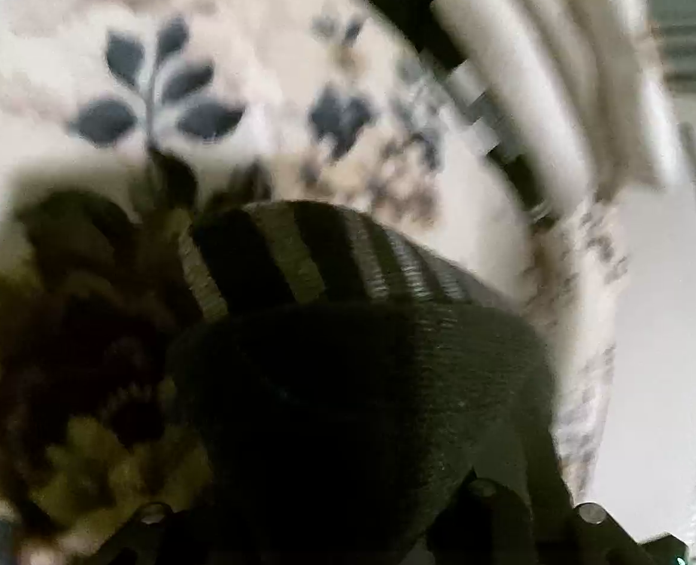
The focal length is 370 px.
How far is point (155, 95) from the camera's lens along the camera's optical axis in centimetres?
10.1

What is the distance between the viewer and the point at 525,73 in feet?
0.58

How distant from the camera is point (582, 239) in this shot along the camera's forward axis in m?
0.46

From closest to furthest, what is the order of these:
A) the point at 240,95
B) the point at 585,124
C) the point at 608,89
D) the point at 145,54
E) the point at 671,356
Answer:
the point at 145,54
the point at 240,95
the point at 608,89
the point at 585,124
the point at 671,356

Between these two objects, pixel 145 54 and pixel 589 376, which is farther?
pixel 589 376

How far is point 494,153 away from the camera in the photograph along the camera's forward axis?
0.26 m

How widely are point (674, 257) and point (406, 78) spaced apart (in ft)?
3.46

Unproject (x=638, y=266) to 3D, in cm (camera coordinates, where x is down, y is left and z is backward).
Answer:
(-7.0, -82.7, -80.1)

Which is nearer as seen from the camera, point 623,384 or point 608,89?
point 608,89

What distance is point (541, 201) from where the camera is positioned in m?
0.28

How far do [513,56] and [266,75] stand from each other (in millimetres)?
141

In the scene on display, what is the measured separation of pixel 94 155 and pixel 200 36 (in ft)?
0.20

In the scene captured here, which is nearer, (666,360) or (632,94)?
(632,94)

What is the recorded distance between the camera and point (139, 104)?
0.10 m

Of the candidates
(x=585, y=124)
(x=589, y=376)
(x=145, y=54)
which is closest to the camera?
(x=145, y=54)

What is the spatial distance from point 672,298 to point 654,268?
0.347 ft

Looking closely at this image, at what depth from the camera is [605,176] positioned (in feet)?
0.78

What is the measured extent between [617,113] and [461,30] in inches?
4.57

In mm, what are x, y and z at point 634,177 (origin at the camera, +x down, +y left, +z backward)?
(-91, -222, -214)

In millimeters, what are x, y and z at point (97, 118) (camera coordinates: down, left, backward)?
(-55, 80, -88)

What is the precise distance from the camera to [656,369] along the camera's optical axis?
67.1 centimetres

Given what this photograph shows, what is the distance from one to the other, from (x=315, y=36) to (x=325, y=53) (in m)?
0.01

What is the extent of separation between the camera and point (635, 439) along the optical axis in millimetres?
634
